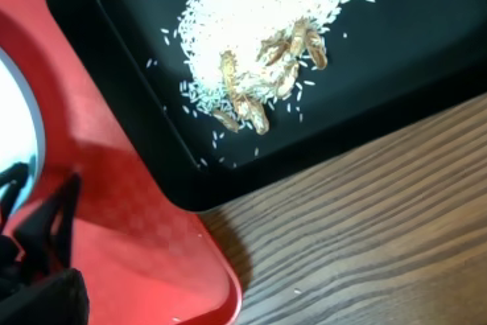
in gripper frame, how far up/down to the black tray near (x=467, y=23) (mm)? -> You'd move 24 mm up.
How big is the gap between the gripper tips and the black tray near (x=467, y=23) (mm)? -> Something like 227 mm.
